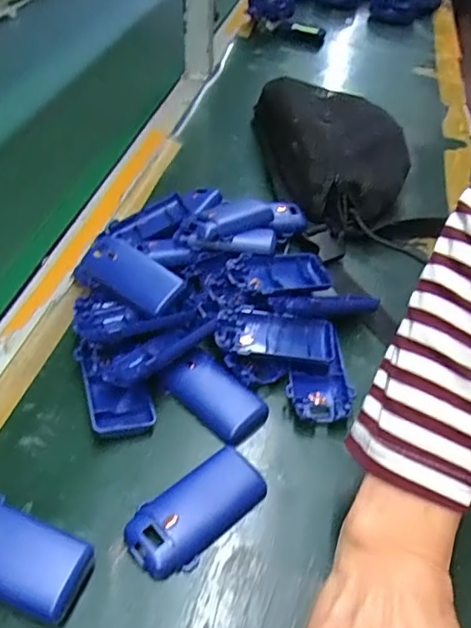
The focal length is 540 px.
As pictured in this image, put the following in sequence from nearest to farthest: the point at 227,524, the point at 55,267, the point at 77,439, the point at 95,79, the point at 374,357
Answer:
1. the point at 227,524
2. the point at 77,439
3. the point at 374,357
4. the point at 55,267
5. the point at 95,79

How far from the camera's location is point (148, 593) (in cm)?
31.4

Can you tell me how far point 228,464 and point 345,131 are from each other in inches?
16.17

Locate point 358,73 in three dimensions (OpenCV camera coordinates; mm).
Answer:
(218, -427, 962)

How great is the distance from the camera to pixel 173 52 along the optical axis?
0.872 metres

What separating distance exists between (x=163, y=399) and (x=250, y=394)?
2.62 inches

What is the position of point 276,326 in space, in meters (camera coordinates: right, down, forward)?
(0.034, 0.010, 0.444)

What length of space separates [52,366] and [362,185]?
0.369 metres

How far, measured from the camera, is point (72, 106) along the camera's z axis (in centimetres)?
96.8

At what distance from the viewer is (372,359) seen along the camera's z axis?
18.05 inches

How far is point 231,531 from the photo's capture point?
343mm

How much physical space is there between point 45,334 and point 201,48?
2.013 ft

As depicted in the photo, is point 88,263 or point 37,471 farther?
point 88,263

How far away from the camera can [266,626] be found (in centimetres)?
30.5

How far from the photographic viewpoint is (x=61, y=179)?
103.3cm

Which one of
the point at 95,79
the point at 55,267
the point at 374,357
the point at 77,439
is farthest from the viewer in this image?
the point at 95,79

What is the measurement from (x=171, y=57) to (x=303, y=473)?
0.751m

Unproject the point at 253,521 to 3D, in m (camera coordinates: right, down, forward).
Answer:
(0.011, 0.135, 0.347)

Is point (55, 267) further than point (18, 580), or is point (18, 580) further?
point (55, 267)

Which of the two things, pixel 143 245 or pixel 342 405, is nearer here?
pixel 342 405

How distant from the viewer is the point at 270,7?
40.84 inches

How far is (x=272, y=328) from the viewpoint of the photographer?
444 mm

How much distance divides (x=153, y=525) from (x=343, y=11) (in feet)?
3.959
